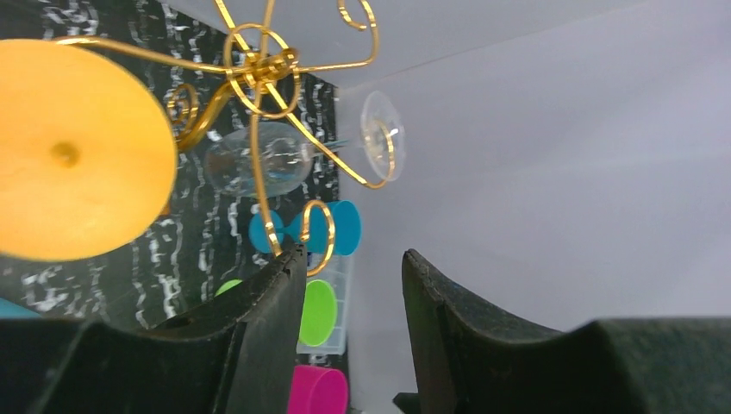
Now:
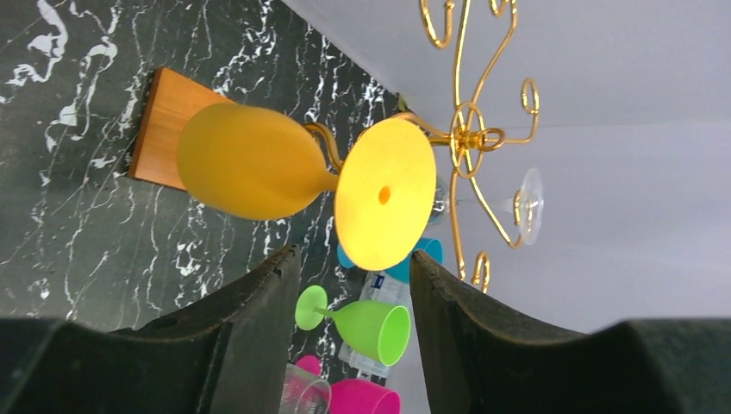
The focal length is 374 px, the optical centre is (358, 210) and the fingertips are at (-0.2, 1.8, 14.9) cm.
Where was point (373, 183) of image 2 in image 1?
[26, 139]
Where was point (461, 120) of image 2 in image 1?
[244, 46]
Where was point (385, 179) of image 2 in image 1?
[52, 132]
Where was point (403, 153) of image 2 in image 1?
[75, 91]
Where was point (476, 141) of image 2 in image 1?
[271, 70]
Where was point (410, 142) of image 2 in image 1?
[81, 73]
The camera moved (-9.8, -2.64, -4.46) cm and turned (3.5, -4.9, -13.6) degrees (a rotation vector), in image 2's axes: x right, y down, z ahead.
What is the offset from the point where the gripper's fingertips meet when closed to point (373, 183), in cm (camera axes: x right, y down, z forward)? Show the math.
In image 1: (26, 139)
Lens distortion: small
Without the rotation = (26, 139) rotated by (-3.5, 4.9, 13.6) degrees = (104, 100)
Parallax in x = 104 − 373 = -269 px
Pixels from centre = 104 − 358 = -254 px
Depth = (focal length × move right − pixels from centre × move ahead) / parallax = (374 × (-9.8) − (-254) × (-4.46)) / (-269) = (-3665.2 − 1132.84) / (-269) = -4798.04 / (-269) = 17.8 cm
Right of the camera = (x − centre x) × depth / focal length = (373 − 358) × 17.8 / 374 = 0.7 cm
Down from the camera = (y − centre y) × depth / focal length = (183 − 210) × 17.8 / 374 = -1.3 cm
Offset = (right, down, depth) − fingertips = (0.7, -1.3, 17.8) − (-0.2, 1.8, 14.9) = (0.9, -3.1, 2.9) cm
Would the fingertips close on that exact spot? no
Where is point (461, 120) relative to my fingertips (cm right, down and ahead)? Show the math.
In image 1: (244, 46)
Lens distortion: small
Without the rotation = (244, 46) rotated by (-3.5, 4.9, 13.6) degrees = (317, 58)
Parallax in x = 317 − 461 = -144 px
Pixels from centre = 317 − 358 = -41 px
Depth = (focal length × move right − pixels from centre × move ahead) / parallax = (374 × (-9.8) − (-41) × (-4.46)) / (-144) = (-3665.2 − 182.86) / (-144) = -3848.06 / (-144) = 26.7 cm
Right of the camera = (x − centre x) × depth / focal length = (461 − 358) × 26.7 / 374 = 7.4 cm
Down from the camera = (y − centre y) × depth / focal length = (120 − 210) × 26.7 / 374 = -6.4 cm
Offset = (right, down, depth) − fingertips = (7.4, -6.4, 26.7) − (-0.2, 1.8, 14.9) = (7.6, -8.2, 11.8) cm
Would the fingertips close on that exact spot? no
